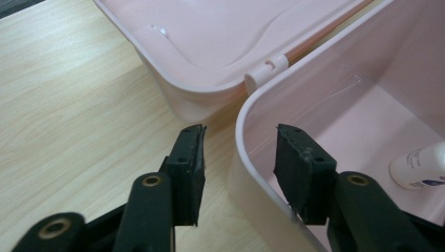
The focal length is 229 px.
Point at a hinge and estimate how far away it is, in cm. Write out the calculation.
Pixel: (268, 71)
Edges: (246, 86), (286, 57)
Size in the image = sqrt((286 - 246)**2 + (86 - 57)**2) = 49 px
Actual size ~ 2.2 cm
Distance from the camera = focal length * actual size / size in the image = 229 * 2.2 / 49 = 10.3 cm
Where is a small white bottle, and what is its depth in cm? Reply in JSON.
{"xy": [420, 167], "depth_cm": 18.4}
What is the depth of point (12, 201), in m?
0.190
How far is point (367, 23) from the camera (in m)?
0.129
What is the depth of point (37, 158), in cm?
20.5
